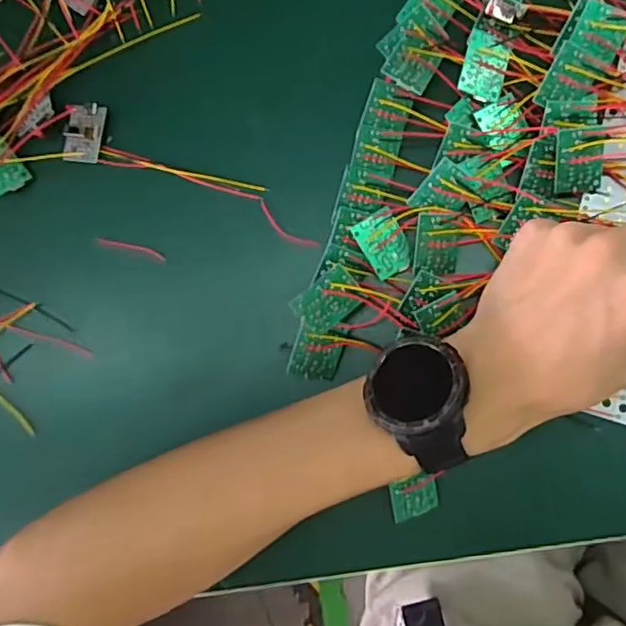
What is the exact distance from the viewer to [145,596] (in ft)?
0.997

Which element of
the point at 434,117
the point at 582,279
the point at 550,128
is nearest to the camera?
the point at 582,279

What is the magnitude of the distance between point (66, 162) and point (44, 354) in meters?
0.119

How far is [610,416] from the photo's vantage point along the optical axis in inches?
12.17

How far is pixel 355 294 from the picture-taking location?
323 mm

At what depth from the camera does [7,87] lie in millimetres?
384

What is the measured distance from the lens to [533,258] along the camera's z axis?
0.269m

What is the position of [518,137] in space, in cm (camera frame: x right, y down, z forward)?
(11.6, -9.9, 31.0)

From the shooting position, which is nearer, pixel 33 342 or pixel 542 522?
pixel 542 522

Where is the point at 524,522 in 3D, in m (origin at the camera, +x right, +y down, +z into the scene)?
(0.123, 0.119, 0.341)

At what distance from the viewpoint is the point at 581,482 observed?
0.327m

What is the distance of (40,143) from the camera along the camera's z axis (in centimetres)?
37.2

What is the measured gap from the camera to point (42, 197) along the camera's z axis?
0.385 metres

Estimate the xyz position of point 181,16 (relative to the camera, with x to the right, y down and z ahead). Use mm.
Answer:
(-83, -190, 365)

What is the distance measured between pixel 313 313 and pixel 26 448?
0.196 m

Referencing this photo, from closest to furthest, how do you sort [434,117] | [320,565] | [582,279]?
[582,279] → [434,117] → [320,565]

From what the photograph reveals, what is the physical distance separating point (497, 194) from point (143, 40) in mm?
240

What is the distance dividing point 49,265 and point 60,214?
0.105 ft

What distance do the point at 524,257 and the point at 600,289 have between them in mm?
42

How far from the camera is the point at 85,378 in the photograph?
14.95 inches

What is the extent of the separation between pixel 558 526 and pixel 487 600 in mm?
76

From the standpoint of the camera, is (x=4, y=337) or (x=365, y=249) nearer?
(x=365, y=249)
